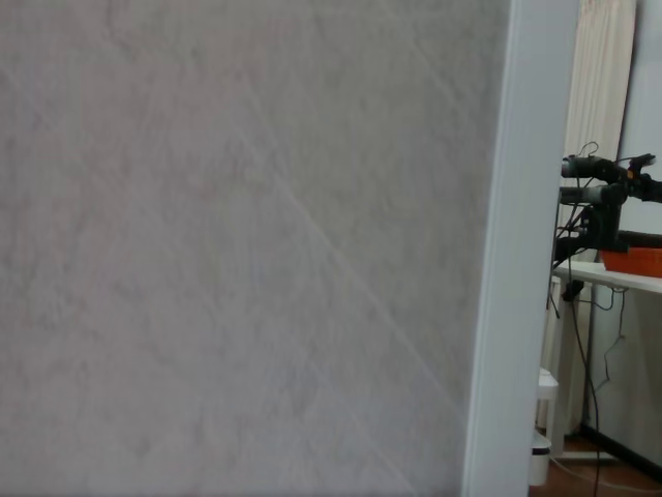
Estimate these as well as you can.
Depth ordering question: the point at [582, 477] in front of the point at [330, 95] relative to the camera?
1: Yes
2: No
2
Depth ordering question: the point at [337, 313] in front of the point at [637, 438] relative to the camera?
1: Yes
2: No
1
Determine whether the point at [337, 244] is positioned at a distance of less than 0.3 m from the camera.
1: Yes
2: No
2
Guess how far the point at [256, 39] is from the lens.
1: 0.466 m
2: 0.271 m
1
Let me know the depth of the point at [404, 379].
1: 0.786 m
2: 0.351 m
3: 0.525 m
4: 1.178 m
3
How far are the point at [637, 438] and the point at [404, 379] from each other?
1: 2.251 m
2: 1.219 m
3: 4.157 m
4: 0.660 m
1
